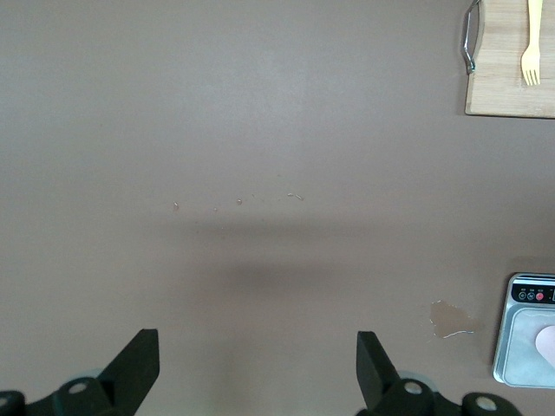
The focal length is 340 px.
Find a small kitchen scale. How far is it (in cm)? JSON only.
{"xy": [525, 353], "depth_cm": 55.8}
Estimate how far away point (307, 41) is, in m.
0.500
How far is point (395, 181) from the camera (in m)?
0.539
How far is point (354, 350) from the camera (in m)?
0.593
